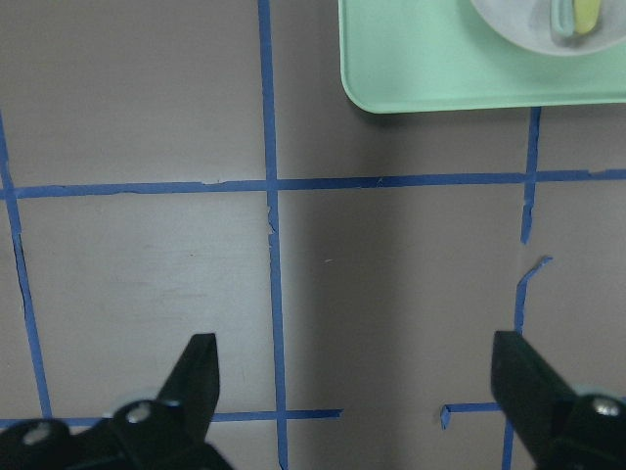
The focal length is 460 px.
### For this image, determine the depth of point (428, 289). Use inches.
around 17.5in

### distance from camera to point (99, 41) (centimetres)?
around 38.9cm

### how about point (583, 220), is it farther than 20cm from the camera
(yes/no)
yes

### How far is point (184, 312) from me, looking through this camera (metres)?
around 0.441m

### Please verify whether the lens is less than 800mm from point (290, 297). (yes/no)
yes

